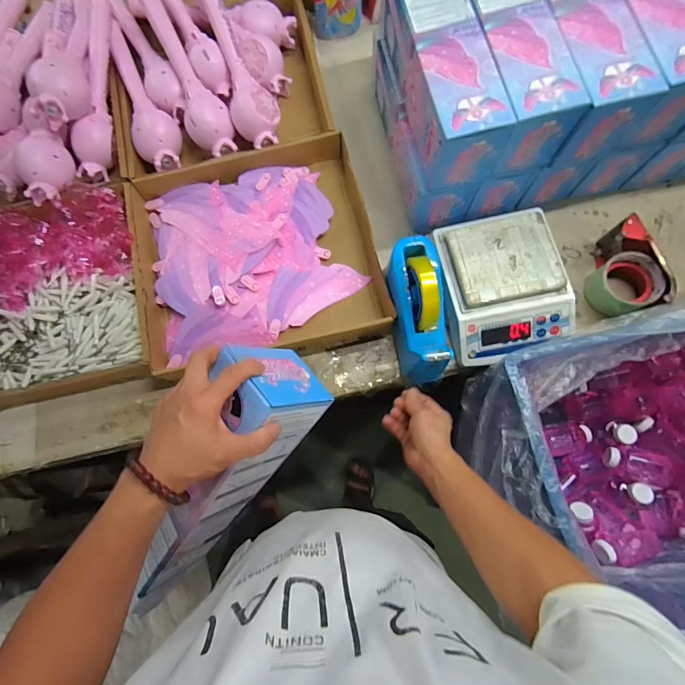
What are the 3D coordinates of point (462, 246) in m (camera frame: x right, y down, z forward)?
(0.179, -0.145, 0.598)

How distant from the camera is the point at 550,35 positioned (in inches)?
20.10

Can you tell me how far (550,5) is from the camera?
52.1 cm

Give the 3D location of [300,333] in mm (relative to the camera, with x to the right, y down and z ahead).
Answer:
(-71, -14, 626)

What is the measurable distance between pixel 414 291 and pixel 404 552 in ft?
1.110

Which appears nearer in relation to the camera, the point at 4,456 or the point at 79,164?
the point at 4,456

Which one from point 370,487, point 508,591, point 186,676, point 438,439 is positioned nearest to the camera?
point 186,676

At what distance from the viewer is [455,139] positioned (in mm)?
484

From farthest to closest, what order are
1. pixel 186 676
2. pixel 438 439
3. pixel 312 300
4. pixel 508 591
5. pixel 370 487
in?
pixel 370 487 → pixel 312 300 → pixel 438 439 → pixel 508 591 → pixel 186 676

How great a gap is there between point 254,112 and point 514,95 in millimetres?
416

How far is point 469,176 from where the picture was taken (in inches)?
22.08

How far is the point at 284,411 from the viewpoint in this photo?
35.6cm

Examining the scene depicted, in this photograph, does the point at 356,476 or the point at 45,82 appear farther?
the point at 356,476

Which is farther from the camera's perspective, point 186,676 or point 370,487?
point 370,487

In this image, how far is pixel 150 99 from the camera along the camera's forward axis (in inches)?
26.98

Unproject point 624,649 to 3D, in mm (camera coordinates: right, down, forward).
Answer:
(182, 201, 259)

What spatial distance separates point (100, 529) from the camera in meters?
0.290

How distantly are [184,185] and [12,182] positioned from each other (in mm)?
313

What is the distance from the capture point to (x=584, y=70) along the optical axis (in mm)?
495

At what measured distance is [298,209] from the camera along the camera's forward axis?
0.670m

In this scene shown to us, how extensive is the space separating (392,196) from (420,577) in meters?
0.597

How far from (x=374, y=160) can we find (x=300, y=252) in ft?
0.777

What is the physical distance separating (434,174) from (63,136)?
2.124 ft
